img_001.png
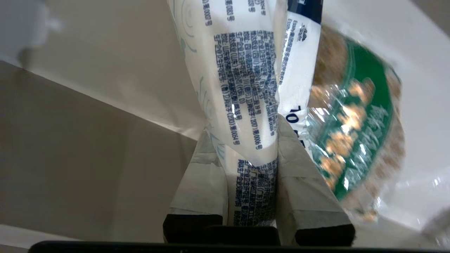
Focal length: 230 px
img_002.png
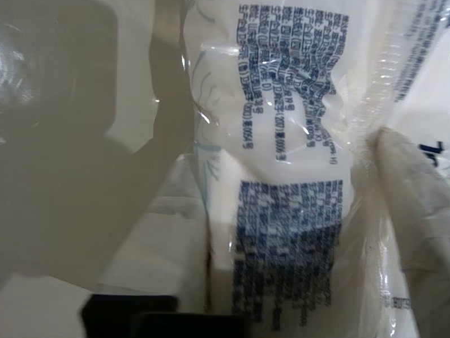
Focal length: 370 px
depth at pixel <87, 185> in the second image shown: 0.346 metres
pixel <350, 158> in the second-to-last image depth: 0.227 metres
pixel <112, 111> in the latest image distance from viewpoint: 0.335 metres
